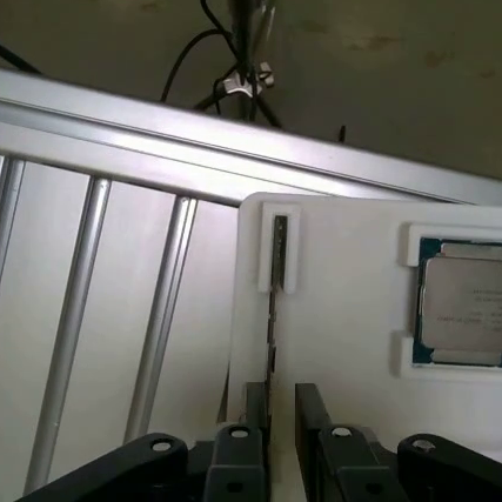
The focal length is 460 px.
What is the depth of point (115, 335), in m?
0.21
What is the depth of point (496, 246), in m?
0.19
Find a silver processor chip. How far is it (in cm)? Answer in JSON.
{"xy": [474, 296], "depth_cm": 18.9}
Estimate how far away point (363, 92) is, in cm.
105.6
